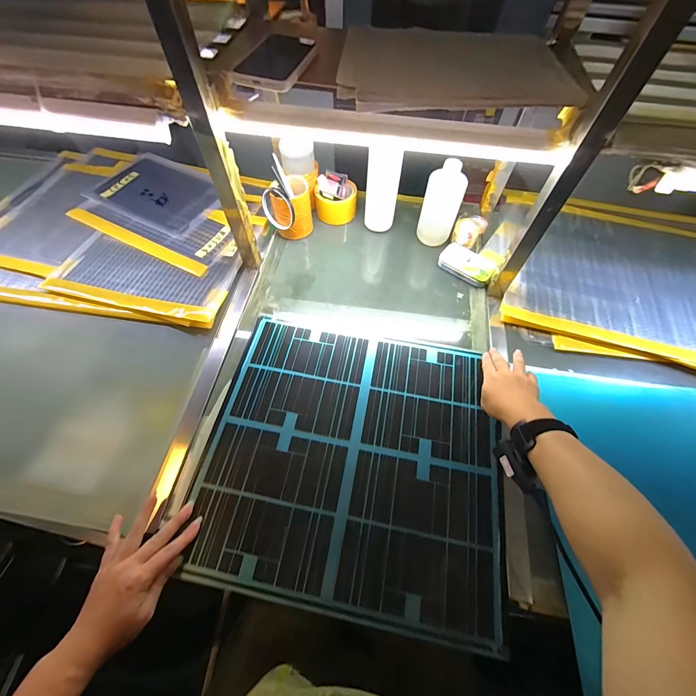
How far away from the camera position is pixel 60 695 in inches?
12.03

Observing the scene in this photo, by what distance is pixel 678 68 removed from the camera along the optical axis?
1.560 feet

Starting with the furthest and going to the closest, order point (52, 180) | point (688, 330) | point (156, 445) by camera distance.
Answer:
point (52, 180) > point (688, 330) > point (156, 445)

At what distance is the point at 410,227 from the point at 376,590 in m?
0.673

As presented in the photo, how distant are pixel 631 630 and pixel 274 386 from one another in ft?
1.547

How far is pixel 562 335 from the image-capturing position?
0.594 meters

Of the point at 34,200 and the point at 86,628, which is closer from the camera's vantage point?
the point at 86,628

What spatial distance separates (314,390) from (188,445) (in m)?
0.211

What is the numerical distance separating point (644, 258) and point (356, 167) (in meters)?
0.660

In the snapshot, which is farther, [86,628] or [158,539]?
[158,539]

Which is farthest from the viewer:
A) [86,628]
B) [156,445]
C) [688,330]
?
[688,330]

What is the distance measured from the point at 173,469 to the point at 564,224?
939mm

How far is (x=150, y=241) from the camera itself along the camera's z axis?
2.288 ft

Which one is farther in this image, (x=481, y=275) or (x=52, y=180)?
(x=52, y=180)

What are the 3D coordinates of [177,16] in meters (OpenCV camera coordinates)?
(-0.184, -0.358, 0.341)

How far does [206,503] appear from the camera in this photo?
0.445 m

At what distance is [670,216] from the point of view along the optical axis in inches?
29.55

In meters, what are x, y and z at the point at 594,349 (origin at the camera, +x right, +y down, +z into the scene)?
(0.462, 0.003, 0.593)

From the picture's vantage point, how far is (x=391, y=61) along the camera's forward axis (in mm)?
432

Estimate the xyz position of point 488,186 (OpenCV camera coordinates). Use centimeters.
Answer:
(32.5, -37.4, 73.0)

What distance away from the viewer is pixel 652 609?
21.0 centimetres

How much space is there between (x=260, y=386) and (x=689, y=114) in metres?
0.680

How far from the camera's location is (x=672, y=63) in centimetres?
48.0
